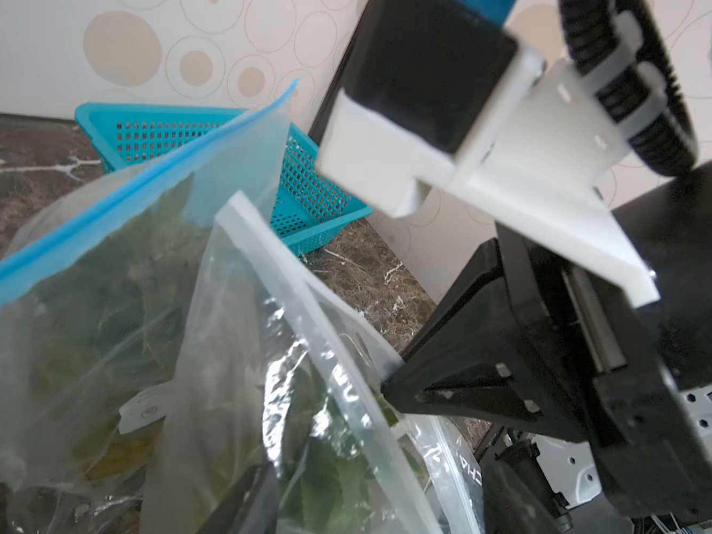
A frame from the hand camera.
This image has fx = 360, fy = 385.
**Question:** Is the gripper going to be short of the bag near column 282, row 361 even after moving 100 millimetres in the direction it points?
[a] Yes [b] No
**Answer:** b

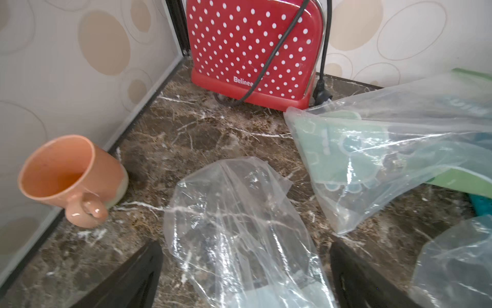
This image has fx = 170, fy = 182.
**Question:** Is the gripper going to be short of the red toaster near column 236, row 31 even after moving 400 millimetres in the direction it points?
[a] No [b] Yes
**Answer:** a

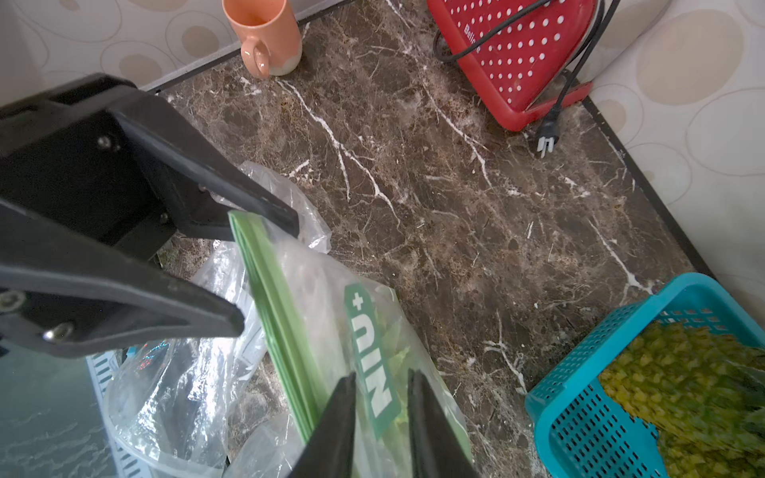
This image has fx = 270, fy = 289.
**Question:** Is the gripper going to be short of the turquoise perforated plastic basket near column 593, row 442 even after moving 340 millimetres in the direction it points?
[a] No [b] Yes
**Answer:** a

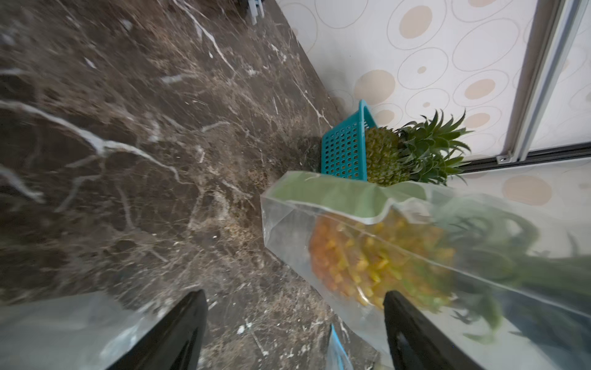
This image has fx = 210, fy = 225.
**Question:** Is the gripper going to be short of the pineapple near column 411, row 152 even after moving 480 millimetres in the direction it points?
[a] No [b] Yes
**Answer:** a

